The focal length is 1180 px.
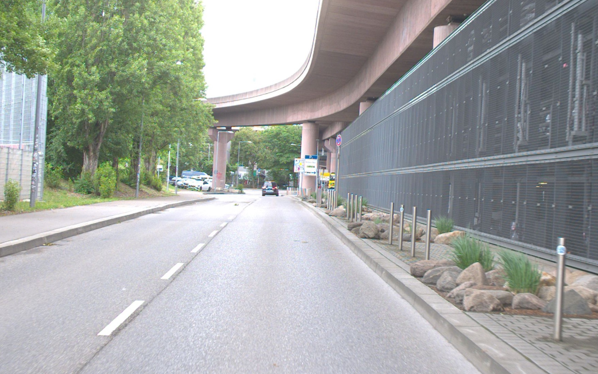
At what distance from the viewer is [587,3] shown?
20016 mm

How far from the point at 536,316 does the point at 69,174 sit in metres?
53.0

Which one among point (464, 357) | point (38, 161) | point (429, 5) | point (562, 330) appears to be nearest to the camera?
point (464, 357)

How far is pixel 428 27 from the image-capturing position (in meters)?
51.3

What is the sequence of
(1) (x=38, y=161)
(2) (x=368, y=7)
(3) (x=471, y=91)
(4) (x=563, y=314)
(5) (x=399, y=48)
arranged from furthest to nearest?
1. (5) (x=399, y=48)
2. (2) (x=368, y=7)
3. (1) (x=38, y=161)
4. (3) (x=471, y=91)
5. (4) (x=563, y=314)

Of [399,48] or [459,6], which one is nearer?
[459,6]

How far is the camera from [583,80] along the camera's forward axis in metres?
20.2

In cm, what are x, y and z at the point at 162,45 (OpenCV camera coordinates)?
(-749, -775, 6464)

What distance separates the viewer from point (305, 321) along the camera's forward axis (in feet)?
41.7

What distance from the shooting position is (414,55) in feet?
196

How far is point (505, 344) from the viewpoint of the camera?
33.3ft

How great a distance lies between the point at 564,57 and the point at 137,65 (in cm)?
4236

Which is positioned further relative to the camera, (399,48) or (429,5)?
(399,48)

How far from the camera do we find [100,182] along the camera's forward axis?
64.2 meters

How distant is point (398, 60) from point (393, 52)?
4.11m

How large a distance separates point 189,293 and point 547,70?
1072 centimetres

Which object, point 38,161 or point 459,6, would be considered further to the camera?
point 38,161

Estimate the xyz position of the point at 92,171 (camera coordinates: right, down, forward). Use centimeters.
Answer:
(-1271, -97, 7230)

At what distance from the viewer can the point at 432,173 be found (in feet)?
136

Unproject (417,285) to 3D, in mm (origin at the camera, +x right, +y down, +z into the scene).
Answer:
(1576, 1299, 15672)

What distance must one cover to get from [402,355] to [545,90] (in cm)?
1385

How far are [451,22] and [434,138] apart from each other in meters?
7.01

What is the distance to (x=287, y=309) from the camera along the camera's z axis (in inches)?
548
